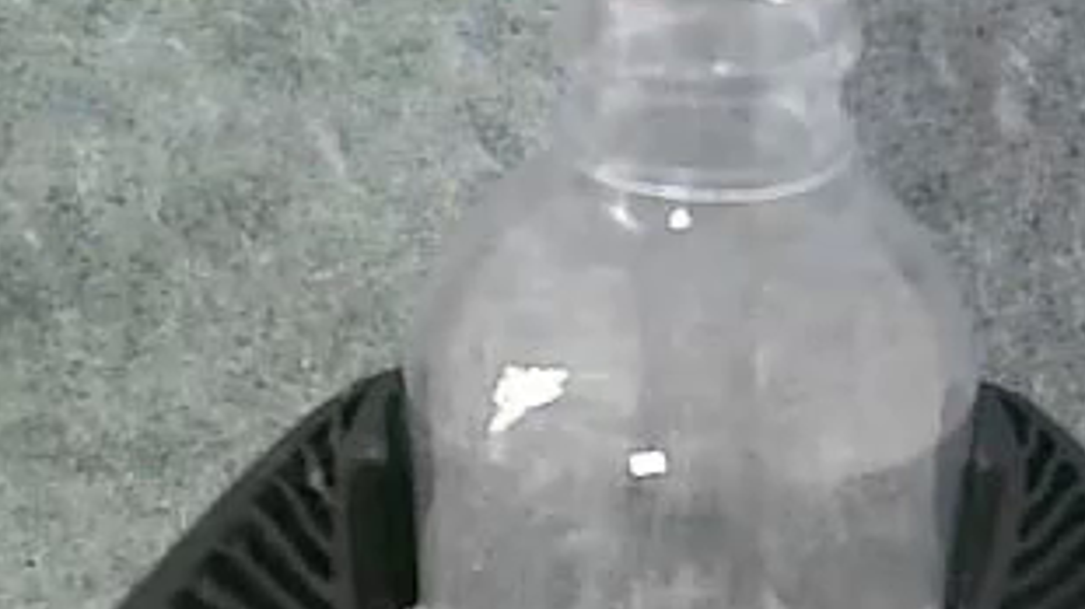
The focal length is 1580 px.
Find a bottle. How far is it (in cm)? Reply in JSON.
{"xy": [694, 369], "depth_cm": 12.4}
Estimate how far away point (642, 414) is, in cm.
12.3
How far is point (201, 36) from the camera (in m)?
0.23
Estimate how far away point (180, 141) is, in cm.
22.7
